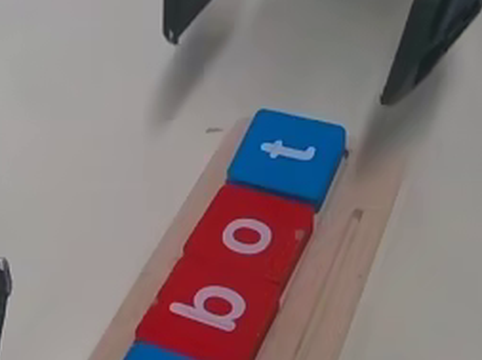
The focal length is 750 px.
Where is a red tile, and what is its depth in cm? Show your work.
Position in the image: (210, 315)
Opposite edges: (158, 293), (265, 333)
Span in pixels = sqrt((265 - 158)^2 + (333 - 293)^2) = 114 px
Physical span ≈ 3.2 cm
Distance = focal length * physical span / span in pixels = 750 * 3.2 / 114 = 21.1 cm
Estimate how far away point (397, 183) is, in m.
0.237
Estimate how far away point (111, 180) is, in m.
0.253
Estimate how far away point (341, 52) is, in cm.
28.9
